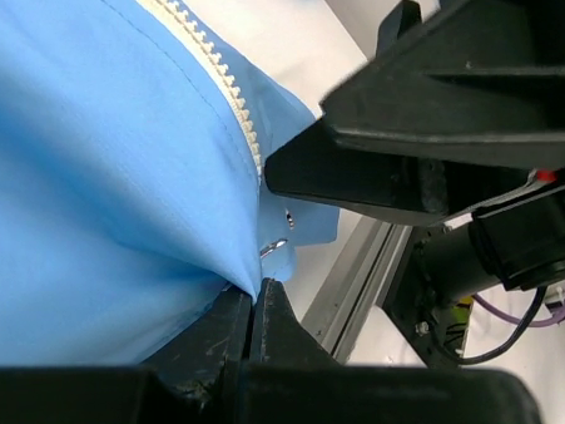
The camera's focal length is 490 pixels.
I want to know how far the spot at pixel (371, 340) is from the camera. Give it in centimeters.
Depth: 36.5 cm.
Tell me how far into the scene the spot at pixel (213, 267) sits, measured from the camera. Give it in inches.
Depth: 4.7 in.
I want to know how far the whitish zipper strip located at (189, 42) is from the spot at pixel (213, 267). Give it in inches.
Around 2.4 in.
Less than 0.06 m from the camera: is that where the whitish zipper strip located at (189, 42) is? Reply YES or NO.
NO
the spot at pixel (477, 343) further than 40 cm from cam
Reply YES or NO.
YES
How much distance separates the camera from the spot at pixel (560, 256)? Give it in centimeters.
It's roughly 36.7 cm from the lens.
